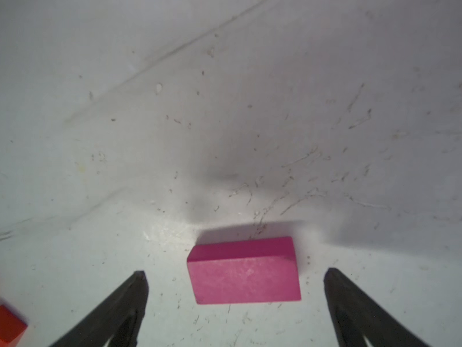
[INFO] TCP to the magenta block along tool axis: 0.9 centimetres
